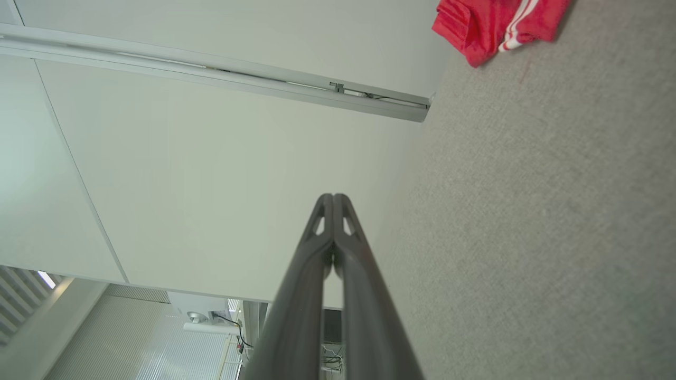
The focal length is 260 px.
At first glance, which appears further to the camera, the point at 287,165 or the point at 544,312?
the point at 287,165

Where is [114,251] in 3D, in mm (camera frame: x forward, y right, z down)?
(1006, -889, 262)

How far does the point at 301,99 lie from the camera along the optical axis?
65.1cm

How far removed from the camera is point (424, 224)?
31.3cm

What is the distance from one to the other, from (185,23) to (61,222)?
3.003ft

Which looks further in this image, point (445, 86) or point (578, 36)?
point (445, 86)

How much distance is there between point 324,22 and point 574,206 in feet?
1.911

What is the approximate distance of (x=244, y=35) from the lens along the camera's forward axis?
0.573 m

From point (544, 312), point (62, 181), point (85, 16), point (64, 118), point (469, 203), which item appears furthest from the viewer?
point (62, 181)

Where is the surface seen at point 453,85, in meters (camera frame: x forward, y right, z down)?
(0.307, 0.142, -0.121)

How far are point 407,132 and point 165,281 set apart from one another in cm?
118.1

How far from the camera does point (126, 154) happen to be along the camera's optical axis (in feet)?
2.457

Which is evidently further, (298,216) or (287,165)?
(298,216)

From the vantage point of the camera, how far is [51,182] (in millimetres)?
809

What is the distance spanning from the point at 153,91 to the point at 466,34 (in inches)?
28.07

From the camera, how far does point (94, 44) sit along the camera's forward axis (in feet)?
1.925

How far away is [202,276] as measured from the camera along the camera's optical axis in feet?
3.597

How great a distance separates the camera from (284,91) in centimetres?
64.1

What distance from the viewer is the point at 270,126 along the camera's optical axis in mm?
694

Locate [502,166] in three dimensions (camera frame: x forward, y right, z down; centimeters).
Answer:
(19.8, 13.0, -1.6)

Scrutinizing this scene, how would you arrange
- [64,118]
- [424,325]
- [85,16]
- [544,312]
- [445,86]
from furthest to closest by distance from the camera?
1. [64,118]
2. [85,16]
3. [445,86]
4. [424,325]
5. [544,312]

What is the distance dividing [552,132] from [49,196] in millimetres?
1313

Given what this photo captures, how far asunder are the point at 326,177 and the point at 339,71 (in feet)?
0.999
